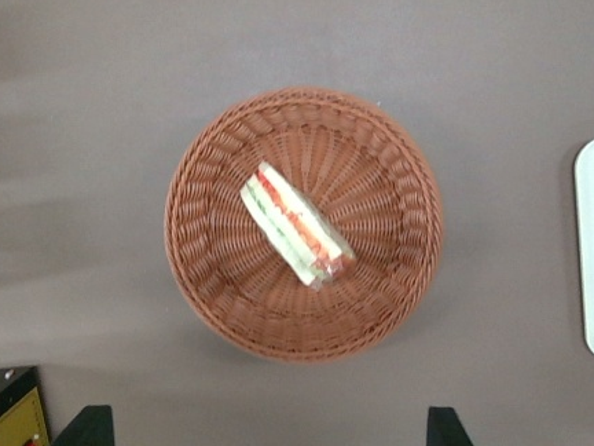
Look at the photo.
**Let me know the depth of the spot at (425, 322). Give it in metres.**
roughly 0.626 m

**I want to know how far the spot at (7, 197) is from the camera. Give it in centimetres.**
roughly 62.4 cm

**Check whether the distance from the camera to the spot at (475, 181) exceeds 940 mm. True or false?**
false

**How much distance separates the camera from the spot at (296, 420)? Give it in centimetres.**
roughly 64.9 cm

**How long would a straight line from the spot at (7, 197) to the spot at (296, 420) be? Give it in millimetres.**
roughly 431 mm

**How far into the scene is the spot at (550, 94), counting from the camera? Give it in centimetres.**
roughly 58.4 cm

